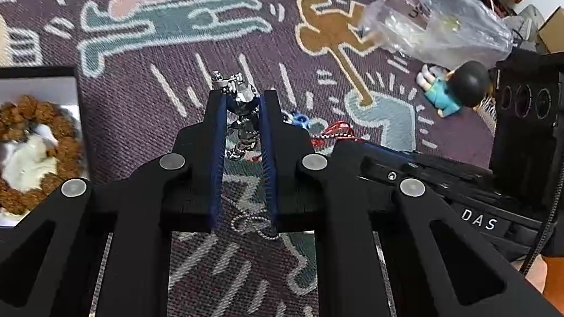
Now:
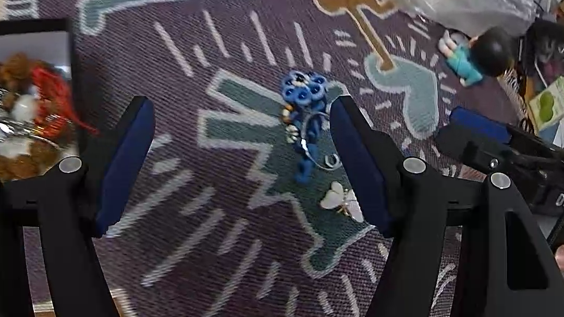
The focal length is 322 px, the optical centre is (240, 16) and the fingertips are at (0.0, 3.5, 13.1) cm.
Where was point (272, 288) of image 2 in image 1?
[262, 303]
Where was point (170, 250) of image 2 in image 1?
[170, 271]
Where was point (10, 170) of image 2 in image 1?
[21, 202]
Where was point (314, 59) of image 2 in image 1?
[297, 98]
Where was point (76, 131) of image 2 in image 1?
[84, 168]
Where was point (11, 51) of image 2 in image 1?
[20, 93]
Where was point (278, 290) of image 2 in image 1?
[267, 305]
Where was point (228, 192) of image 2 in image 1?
[220, 220]
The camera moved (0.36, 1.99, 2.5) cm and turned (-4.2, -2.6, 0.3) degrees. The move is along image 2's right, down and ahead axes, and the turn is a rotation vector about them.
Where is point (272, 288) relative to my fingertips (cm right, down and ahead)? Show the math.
In image 1: (262, 303)
Lens distortion: too large to triangulate
Estimated depth ≈ 15.6 cm
Right of the camera ≈ 2.2 cm
Down from the camera ≈ 18.1 cm
From the fingertips = (right, down, depth) - fingertips = (2.2, 18.1, 15.6) - (0.0, 3.5, 13.1) = (2.2, 14.6, 2.5) cm
Between the fingers? no
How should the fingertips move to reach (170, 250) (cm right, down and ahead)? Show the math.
In image 1: (170, 271)
Lens distortion: too large to triangulate
Estimated depth ≈ 16.1 cm
Right of the camera ≈ -4.5 cm
Down from the camera ≈ 14.8 cm
From the fingertips = (right, down, depth) - fingertips = (-4.5, 14.8, 16.1) - (0.0, 3.5, 13.1) = (-4.5, 11.3, 3.0) cm
Between the fingers? no
